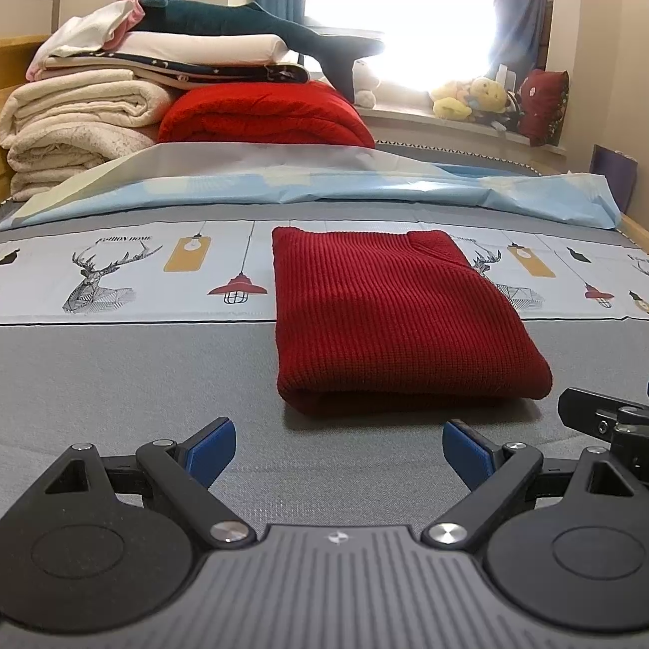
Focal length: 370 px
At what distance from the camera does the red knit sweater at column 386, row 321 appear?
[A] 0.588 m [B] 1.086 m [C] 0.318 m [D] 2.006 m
C
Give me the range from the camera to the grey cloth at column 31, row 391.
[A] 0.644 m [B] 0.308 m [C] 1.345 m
B
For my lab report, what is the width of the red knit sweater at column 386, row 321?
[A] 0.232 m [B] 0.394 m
A
